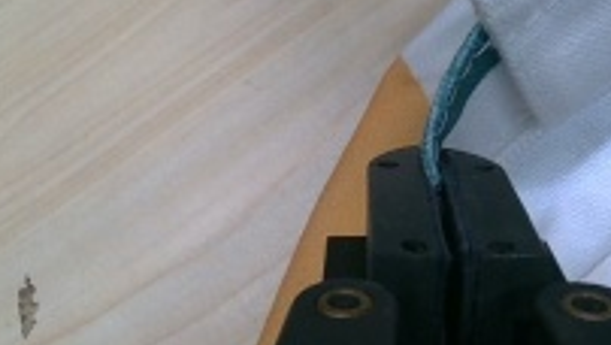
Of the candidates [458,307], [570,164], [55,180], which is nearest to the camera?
[458,307]

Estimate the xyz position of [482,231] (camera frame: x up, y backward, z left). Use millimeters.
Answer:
(-8, -86, -24)

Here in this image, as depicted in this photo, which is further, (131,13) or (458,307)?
(131,13)

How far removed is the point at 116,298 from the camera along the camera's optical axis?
17.9cm

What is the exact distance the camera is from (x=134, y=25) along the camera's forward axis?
0.198m

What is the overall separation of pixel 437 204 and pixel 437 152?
0.017 m

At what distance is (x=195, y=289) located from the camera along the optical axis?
0.173 metres

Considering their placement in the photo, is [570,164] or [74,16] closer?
[570,164]

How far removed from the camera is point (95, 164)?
19.1cm

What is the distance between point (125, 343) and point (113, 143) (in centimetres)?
5.5

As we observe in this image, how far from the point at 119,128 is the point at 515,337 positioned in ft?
0.457

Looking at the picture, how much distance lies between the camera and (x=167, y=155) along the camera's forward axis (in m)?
0.185

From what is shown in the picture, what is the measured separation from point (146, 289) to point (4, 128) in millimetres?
67

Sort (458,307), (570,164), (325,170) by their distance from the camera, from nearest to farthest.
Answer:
(458,307)
(570,164)
(325,170)

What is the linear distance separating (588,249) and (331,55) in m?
0.089

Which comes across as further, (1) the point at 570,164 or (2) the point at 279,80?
(2) the point at 279,80

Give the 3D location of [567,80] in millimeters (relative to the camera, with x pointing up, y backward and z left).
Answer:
(14, -99, -41)

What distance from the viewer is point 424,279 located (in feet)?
0.272

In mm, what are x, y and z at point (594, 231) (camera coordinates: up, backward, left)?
(-11, -114, -53)

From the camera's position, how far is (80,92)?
198mm

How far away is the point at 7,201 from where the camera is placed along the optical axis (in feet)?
0.643

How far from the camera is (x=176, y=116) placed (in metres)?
0.187
